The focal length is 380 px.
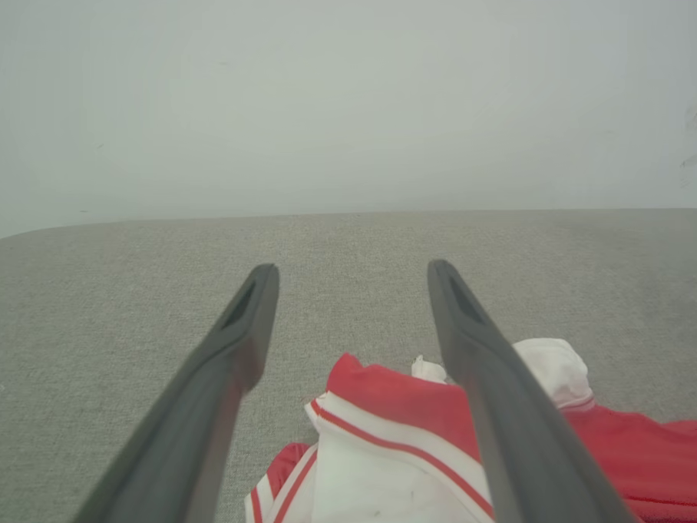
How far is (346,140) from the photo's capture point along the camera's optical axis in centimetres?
59.9

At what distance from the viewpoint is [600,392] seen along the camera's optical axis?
24.6 centimetres

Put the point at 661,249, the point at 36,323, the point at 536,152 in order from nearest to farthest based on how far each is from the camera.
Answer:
1. the point at 36,323
2. the point at 661,249
3. the point at 536,152

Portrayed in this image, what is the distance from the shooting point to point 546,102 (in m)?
0.583

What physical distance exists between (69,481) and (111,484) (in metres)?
0.212

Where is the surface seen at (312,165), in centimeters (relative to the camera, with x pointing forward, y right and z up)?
(61.7, -6.1, 15.8)

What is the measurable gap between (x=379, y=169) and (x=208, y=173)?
27.9 cm

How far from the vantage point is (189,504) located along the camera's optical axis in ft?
0.188

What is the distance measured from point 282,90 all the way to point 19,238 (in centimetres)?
38.4

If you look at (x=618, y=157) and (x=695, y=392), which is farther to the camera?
(x=618, y=157)

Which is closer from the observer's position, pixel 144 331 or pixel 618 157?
pixel 144 331

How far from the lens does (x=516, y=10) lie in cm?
50.8

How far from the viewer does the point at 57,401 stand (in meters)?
0.248

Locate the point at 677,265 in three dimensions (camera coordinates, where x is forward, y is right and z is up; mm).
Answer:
(370, 348, -5)

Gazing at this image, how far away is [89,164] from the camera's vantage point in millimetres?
594

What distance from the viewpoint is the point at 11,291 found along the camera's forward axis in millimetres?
349

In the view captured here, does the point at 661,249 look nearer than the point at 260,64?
Yes

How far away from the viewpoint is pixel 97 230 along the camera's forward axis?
0.453m

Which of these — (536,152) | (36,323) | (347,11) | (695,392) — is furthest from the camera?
(536,152)

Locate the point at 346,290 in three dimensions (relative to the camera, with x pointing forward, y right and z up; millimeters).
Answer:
(335, -2, -26)

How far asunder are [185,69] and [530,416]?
1.999 feet

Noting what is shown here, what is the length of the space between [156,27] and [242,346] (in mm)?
581

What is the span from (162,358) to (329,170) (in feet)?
1.389
